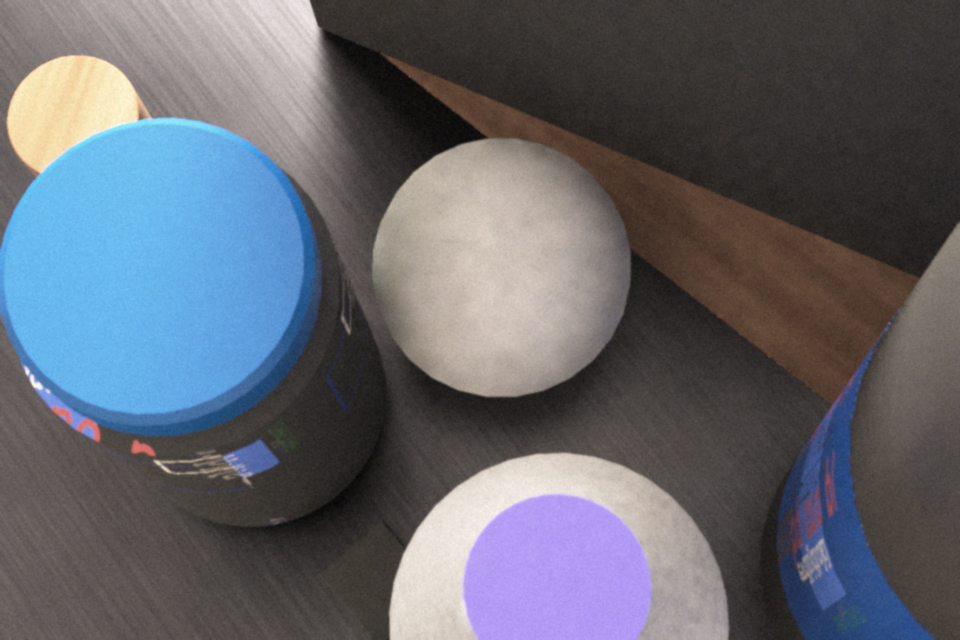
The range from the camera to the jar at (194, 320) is 363 mm.
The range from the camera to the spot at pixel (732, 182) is 487 mm.
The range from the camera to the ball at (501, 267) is 429 mm.
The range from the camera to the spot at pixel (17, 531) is 485 mm.
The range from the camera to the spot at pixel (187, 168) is 371 mm.
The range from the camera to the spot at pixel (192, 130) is 373 mm.
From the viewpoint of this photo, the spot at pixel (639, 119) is 474 mm away.
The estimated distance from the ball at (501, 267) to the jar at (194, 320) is 93 mm.
